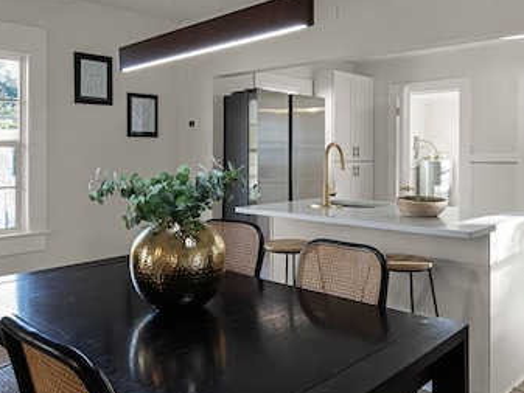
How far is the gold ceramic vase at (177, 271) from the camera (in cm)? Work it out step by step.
Edge pixels: (128, 265), (225, 265)
Physical span ~ 30.8 cm
Span in pixels = 225 - 128 = 97 px
Focal length ~ 510 px
Depth = focal length * physical span / span in pixels = 510 * 30.8 / 97 = 161.9 cm
